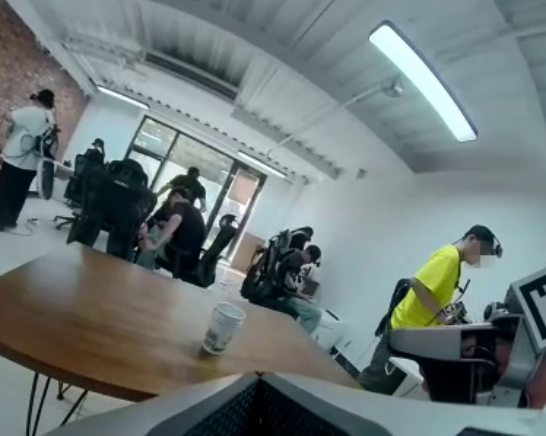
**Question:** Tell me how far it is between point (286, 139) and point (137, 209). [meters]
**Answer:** 3.23 meters.

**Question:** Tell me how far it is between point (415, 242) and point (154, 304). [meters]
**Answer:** 2.92 meters.

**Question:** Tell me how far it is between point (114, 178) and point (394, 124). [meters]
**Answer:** 3.04 meters.

